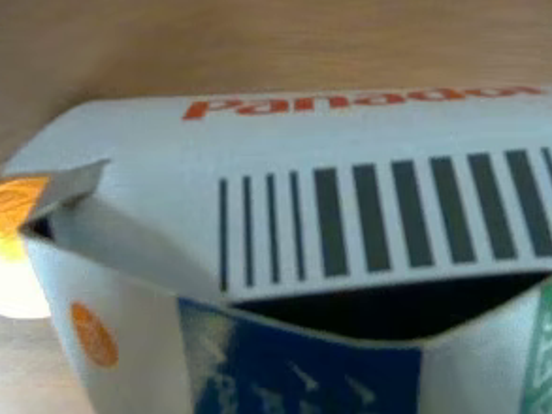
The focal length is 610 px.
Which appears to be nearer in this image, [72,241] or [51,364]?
[72,241]

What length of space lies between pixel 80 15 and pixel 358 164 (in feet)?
0.541

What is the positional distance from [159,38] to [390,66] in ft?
0.239

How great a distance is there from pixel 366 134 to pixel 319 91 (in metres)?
0.148

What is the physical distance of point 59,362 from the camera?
238 mm

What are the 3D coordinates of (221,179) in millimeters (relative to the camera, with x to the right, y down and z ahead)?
(-5, -2, 56)

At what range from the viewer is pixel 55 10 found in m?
0.197

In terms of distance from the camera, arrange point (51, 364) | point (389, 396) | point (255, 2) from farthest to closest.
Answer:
point (51, 364)
point (255, 2)
point (389, 396)

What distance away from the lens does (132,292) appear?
5.2 cm

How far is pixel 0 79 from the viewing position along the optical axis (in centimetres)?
20.4

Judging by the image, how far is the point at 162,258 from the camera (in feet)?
0.176

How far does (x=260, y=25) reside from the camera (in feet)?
0.642

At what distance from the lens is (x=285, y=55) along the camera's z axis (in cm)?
19.8

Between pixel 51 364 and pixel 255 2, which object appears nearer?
pixel 255 2

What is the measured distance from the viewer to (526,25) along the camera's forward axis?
192 mm

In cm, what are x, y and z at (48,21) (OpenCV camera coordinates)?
(-6.7, -5.5, 19.8)

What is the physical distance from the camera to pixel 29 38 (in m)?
0.200

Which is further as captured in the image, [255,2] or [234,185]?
[255,2]

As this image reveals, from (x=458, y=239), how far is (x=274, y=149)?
0.019 metres

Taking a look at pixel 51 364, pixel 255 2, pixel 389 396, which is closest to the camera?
pixel 389 396

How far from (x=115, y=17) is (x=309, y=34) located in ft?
0.192

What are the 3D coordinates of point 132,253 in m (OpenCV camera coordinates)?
(-0.012, 0.004, 0.055)
